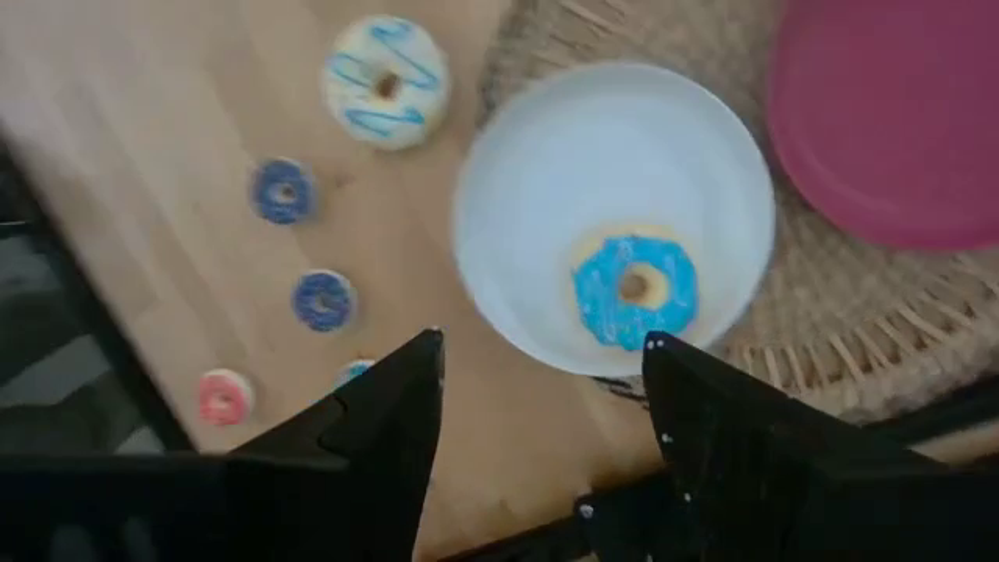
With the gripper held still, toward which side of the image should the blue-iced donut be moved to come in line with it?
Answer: left
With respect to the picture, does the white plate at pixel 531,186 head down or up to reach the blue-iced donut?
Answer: down
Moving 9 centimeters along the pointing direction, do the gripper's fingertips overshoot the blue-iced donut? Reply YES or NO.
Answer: NO
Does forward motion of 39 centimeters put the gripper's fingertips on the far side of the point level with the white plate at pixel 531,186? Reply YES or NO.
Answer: YES
